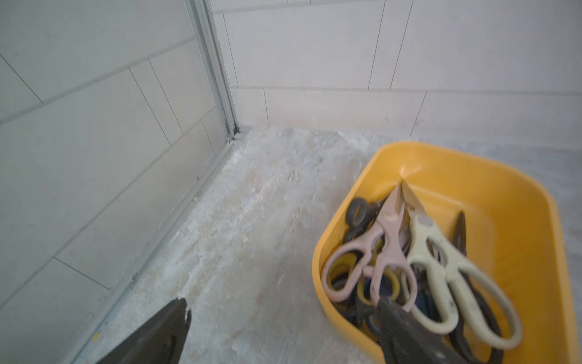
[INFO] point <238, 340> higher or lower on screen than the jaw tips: Lower
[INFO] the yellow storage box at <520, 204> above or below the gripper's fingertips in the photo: Above
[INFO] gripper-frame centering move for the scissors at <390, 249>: Right by 10.0 centimetres / down by 4.4 centimetres
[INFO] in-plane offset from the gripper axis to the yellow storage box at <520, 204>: Right by 25.4 centimetres / down by 2.3 centimetres
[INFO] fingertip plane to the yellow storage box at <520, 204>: 12.6 centimetres
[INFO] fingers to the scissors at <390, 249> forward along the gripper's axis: 8.5 centimetres
